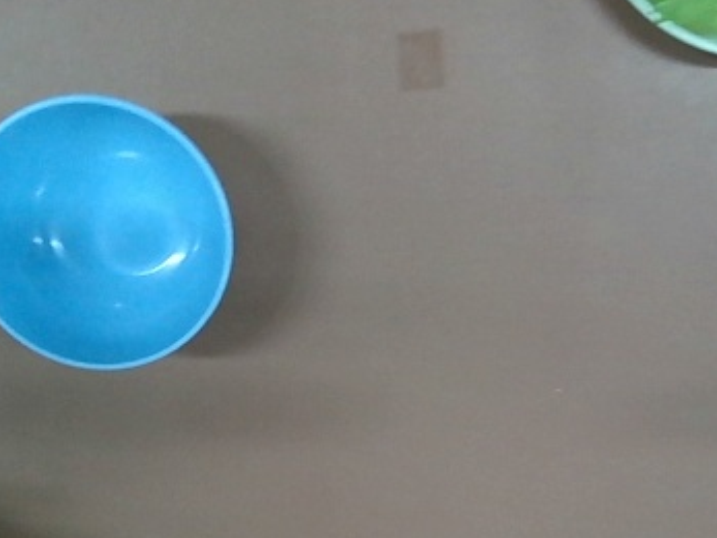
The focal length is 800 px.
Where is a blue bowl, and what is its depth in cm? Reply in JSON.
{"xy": [96, 230], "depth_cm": 43.6}
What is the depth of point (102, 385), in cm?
46.6
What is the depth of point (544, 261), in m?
0.452
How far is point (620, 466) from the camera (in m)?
0.481
